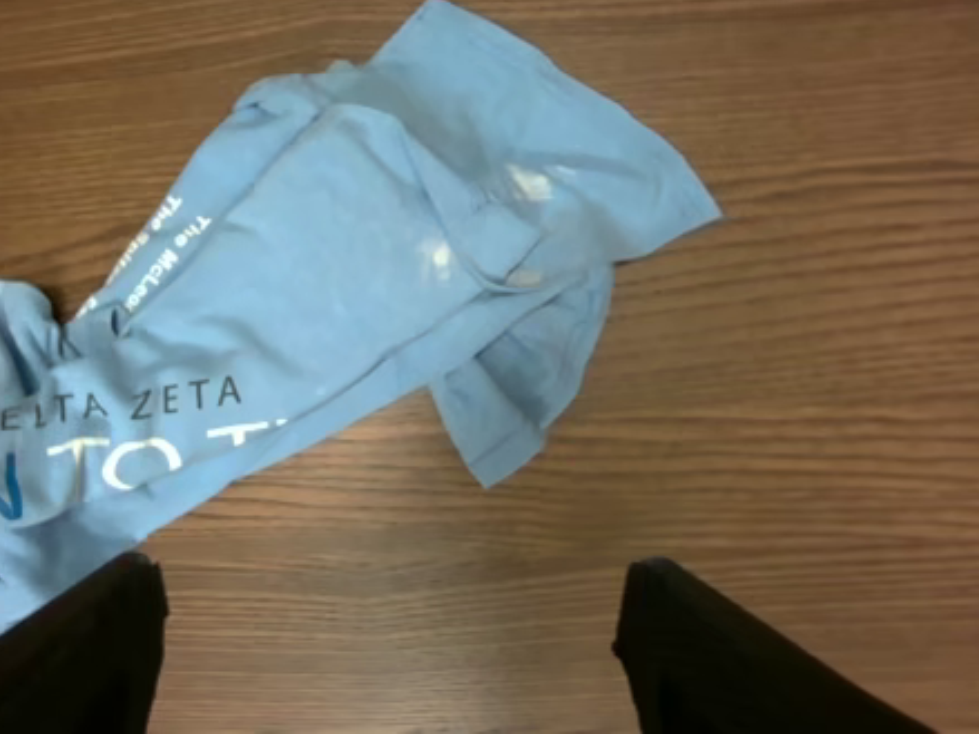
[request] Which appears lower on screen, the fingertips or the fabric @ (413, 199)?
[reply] The fingertips.
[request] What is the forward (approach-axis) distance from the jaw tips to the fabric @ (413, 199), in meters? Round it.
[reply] 0.27 m.
